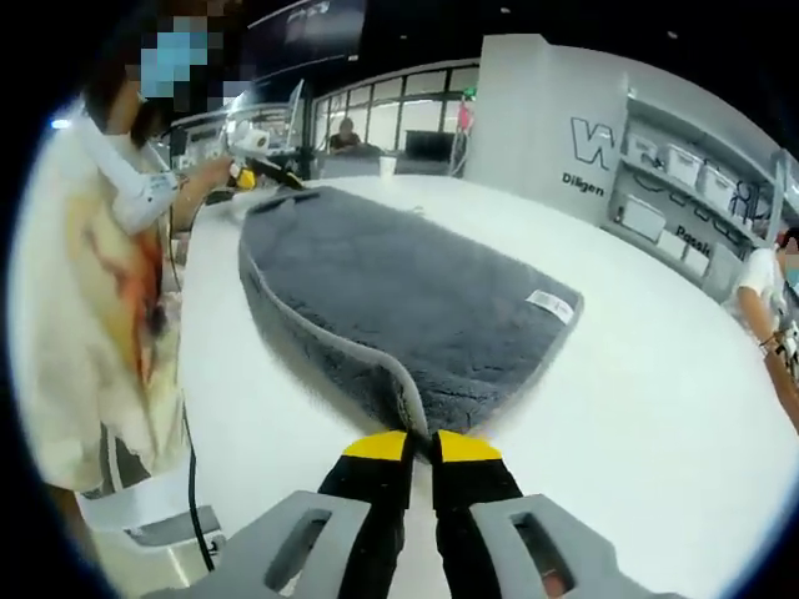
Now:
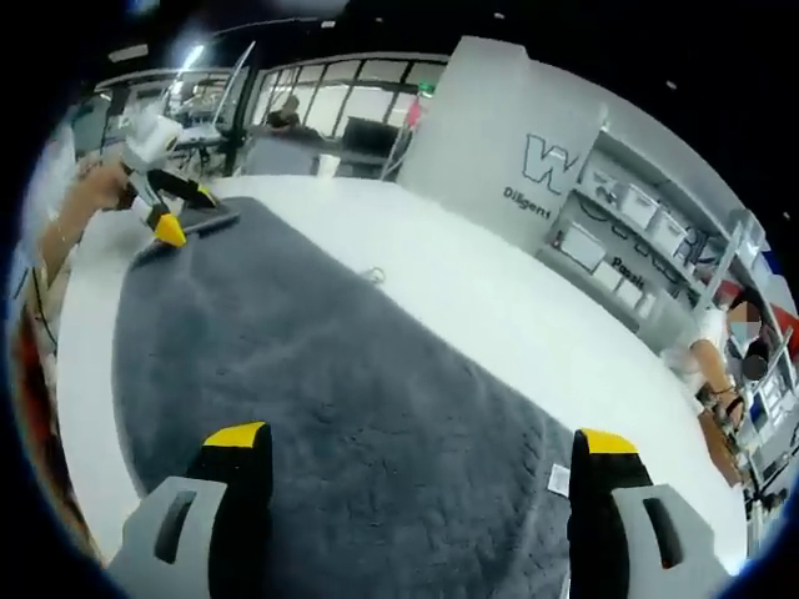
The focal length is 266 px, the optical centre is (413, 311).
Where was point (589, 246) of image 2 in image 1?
[650, 217]
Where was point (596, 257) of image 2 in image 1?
[657, 227]
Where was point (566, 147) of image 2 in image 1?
[608, 124]
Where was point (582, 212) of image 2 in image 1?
[637, 185]
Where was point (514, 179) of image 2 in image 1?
[569, 163]
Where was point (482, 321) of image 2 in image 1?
[496, 231]
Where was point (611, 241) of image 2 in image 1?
[670, 209]
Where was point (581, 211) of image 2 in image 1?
[636, 184]
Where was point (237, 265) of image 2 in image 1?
[321, 209]
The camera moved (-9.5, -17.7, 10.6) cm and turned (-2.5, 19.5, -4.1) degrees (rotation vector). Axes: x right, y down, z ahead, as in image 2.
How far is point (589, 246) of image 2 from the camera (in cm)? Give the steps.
Match in image 1: (650, 217)
Lens distortion: too large to triangulate
Depth by eye ≈ 180.4 cm
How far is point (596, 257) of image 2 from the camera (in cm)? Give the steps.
Match in image 1: (657, 227)
Lens distortion: too large to triangulate
Depth by eye ≈ 180.7 cm
